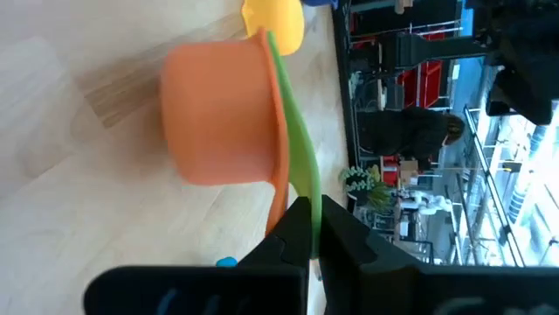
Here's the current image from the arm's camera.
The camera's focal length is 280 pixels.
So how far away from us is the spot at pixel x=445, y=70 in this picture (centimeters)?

417.3 cm.

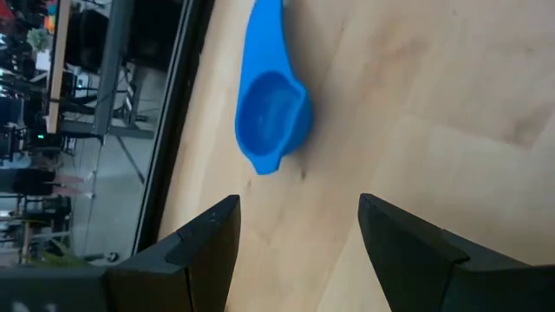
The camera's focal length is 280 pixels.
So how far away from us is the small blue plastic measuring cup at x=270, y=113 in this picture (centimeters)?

15.8 cm.

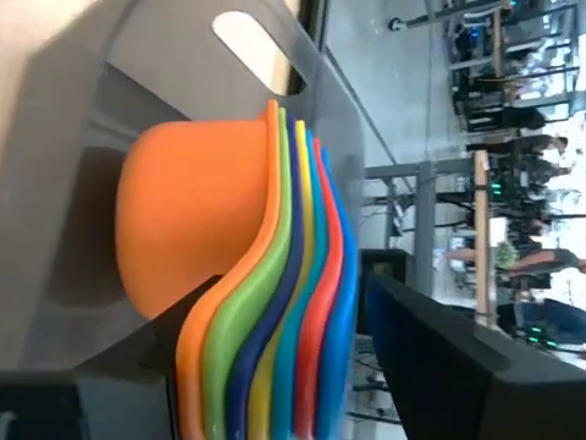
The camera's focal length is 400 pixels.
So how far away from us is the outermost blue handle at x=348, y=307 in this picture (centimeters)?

8.9 cm.

